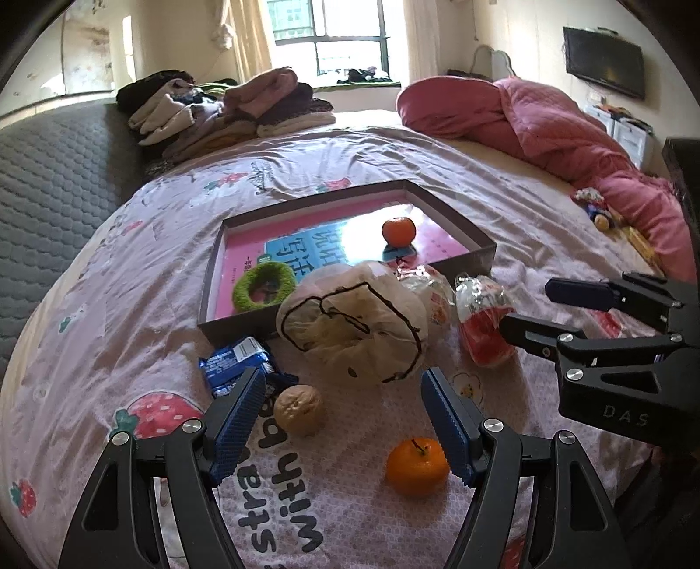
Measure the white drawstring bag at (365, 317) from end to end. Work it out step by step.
True size ≈ 8.3 cm
Opposite edges: (317, 369), (400, 281)
Size in pixels = √((400 − 317)² + (369 − 281)²) = 121 px
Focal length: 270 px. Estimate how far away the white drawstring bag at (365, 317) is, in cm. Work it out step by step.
Distance from the camera = focal length × true size / size in pixels = 270 × 8.3 / 121 = 18.5 cm
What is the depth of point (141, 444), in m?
0.061
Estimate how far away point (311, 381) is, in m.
0.195
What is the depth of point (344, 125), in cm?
100.1
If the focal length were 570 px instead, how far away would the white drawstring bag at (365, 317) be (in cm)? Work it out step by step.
Distance from the camera = focal length × true size / size in pixels = 570 × 8.3 / 121 = 39.1 cm
